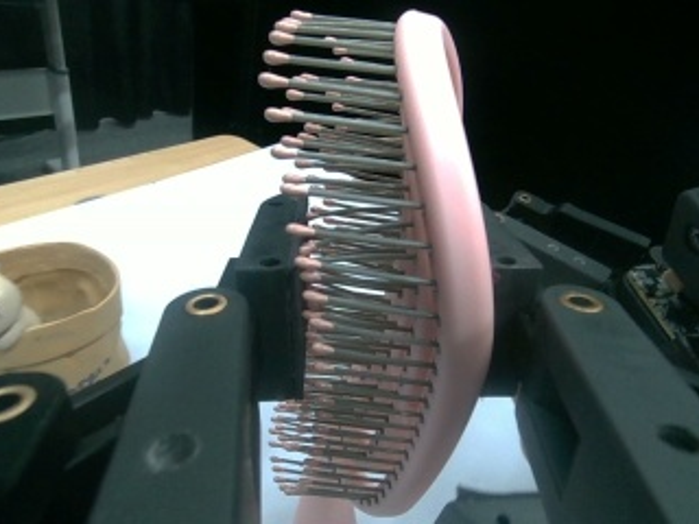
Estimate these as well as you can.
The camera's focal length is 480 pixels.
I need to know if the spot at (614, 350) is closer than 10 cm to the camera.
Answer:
Yep.
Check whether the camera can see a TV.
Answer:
Nope.
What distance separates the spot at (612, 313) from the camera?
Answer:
~7.4 cm.
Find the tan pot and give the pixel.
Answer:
(22, 315)
